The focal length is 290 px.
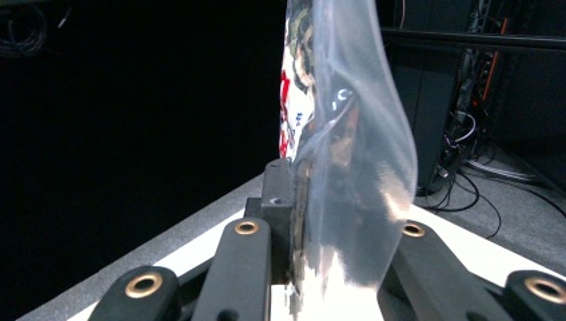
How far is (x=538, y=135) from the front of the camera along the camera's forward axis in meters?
1.331

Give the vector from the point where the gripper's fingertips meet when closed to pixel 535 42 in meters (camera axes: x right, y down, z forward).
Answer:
(0.656, -0.316, 0.644)

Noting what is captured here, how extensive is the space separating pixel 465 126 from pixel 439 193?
36.0cm

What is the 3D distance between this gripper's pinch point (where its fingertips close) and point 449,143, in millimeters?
1493

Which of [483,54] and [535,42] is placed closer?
[535,42]

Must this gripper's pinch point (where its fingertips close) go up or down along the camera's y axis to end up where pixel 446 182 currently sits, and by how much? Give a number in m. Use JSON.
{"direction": "down", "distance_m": 0.104}

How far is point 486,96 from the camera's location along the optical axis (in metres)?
1.499

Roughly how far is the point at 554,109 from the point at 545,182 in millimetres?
347

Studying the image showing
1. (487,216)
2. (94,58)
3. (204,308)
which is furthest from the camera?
(487,216)

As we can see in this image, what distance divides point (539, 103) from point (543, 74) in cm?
12.8

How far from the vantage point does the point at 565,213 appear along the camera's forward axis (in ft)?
4.156

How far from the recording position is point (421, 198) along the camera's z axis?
144.5 cm

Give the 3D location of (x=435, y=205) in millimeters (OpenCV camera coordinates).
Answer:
(738, 217, 1391)

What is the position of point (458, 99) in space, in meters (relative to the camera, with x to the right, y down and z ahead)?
(0.869, -0.299, 1.424)

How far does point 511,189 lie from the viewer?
1.429m

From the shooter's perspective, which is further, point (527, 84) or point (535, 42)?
point (527, 84)

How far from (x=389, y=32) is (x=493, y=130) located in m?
0.942

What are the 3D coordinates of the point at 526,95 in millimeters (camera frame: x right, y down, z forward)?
(1144, -302, 1349)

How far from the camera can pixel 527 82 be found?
1.333m

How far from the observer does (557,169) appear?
128.1 cm

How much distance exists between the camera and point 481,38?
0.852 m

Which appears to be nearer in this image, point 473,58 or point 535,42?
point 535,42

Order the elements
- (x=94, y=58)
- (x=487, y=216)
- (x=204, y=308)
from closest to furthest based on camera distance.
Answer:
(x=204, y=308)
(x=94, y=58)
(x=487, y=216)

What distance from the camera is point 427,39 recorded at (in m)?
0.989

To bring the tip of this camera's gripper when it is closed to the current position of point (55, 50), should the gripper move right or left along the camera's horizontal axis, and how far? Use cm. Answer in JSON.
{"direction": "left", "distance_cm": 54.7}

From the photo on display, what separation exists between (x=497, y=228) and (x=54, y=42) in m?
1.679

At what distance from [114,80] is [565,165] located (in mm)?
1762
